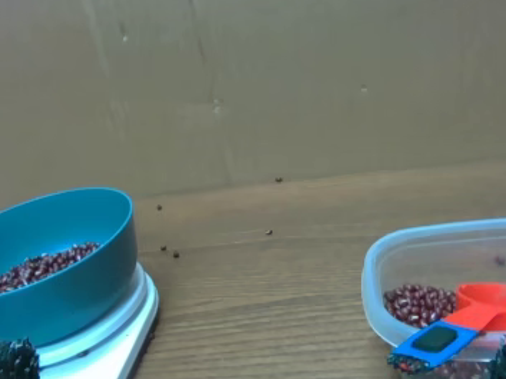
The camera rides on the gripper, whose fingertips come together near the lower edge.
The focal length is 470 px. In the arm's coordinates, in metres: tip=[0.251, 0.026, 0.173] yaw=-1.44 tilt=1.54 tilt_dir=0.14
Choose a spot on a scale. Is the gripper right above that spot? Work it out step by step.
Scale: at (89, 362)
Going straight down, the gripper lands: below the picture
Gap right in the picture ≈ -0.163 m
Gap up in the picture ≈ 0.185 m
Picture right, in the arm's axes = (cos(yaw), sin(yaw)) = (cos(-1.44), sin(-1.44)) = (0.130, -0.991)
Picture up, in the arm's axes = (-sin(yaw), cos(yaw)) = (0.991, 0.130)
Move = gap right × picture right + gap up × picture up = -0.163 × (0.130, -0.991) + 0.185 × (0.991, 0.130) = (0.162, 0.186) m
Target = tip + move = (0.251, 0.026) + (0.162, 0.186) = (0.413, 0.212) m
Distance to move = √(0.162² + 0.186²) = 0.247 m
Lined up (within 0.02 m)? 0.247 ≥ 0.02, so no
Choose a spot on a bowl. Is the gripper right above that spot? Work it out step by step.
Bowl: at (42, 312)
Going straight down, the gripper lands: below the picture
Gap right in the picture ≈ -0.177 m
Gap up in the picture ≈ 0.180 m
Picture right, in the arm's axes = (cos(yaw), sin(yaw)) = (cos(-1.44), sin(-1.44)) = (0.130, -0.991)
Picture up, in the arm's axes = (-sin(yaw), cos(yaw)) = (0.991, 0.130)
Move = gap right × picture right + gap up × picture up = -0.177 × (0.130, -0.991) + 0.180 × (0.991, 0.130) = (0.155, 0.199) m
Target = tip + move = (0.251, 0.026) + (0.155, 0.199) = (0.406, 0.225) m
Distance to move = √(0.155² + 0.199²) = 0.252 m
Lined up (within 0.02 m)? 0.252 ≥ 0.02, so no
